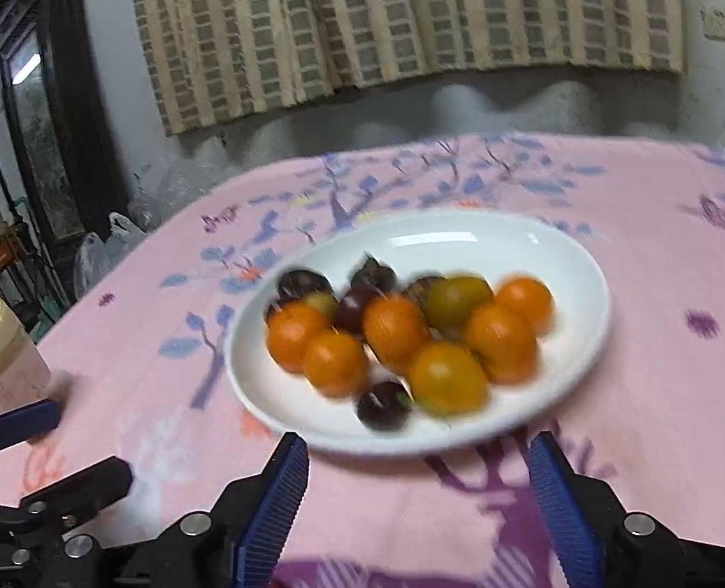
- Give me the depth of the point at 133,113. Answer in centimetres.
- Close to 132.9 centimetres.
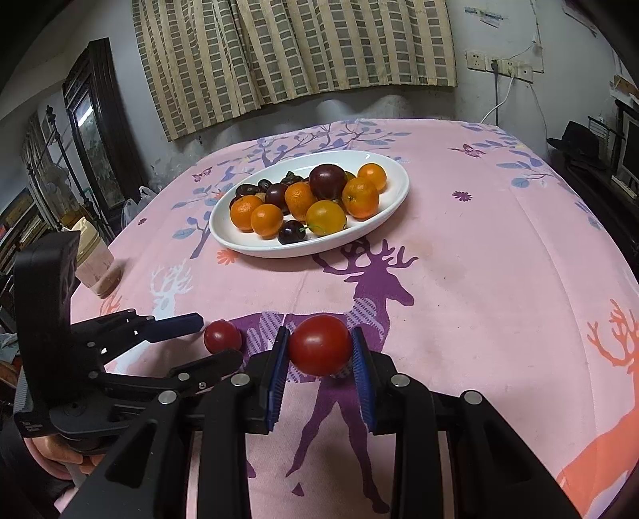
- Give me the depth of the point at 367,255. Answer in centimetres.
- Close to 22.8 centimetres.
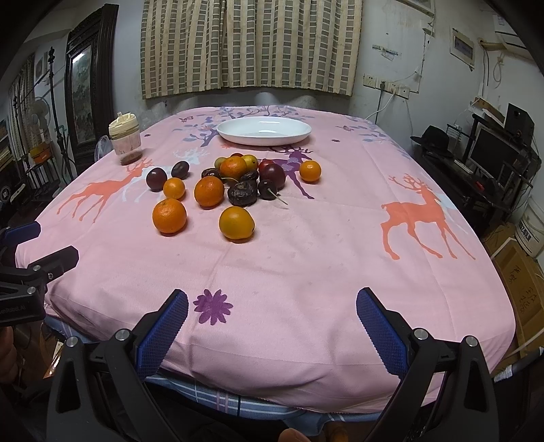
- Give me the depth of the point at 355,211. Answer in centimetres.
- Close to 28.8 centimetres.
